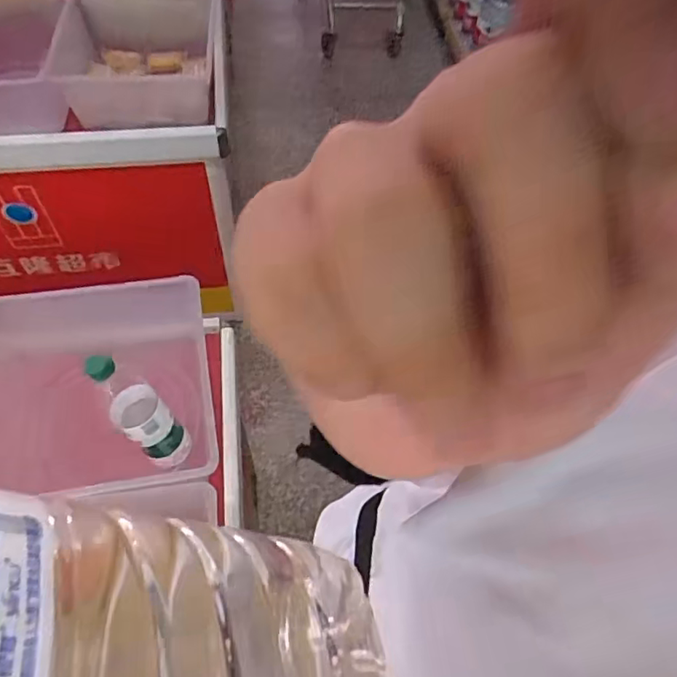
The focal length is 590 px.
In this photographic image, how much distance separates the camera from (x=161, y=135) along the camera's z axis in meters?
1.242

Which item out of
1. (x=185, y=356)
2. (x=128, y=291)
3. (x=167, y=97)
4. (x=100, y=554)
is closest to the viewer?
(x=100, y=554)

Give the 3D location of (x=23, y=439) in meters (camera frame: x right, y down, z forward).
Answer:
(-0.528, 0.169, 0.984)

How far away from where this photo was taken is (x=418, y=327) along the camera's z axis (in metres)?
0.108

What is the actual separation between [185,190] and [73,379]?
625 millimetres

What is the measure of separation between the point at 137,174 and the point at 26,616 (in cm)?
136.9

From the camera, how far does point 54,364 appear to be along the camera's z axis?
938 mm

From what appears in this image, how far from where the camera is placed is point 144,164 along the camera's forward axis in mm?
1298

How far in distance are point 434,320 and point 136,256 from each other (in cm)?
160.3

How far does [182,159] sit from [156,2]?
374 mm

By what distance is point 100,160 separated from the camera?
1262 millimetres

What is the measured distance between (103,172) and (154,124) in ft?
0.572

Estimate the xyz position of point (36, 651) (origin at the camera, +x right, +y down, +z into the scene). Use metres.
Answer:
(-0.046, 0.048, 0.089)

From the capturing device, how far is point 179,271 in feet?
5.452

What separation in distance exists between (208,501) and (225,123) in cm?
94.2

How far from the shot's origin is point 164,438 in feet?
2.574

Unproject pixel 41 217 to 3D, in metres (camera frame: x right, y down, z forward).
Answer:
(-0.695, -0.284, 1.375)

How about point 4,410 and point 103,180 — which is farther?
point 103,180

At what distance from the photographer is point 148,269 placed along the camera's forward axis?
63.55 inches

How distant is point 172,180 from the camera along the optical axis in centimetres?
137.2

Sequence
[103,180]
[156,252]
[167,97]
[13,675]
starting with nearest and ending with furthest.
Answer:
[13,675] → [167,97] → [103,180] → [156,252]

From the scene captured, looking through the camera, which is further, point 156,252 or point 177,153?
point 156,252
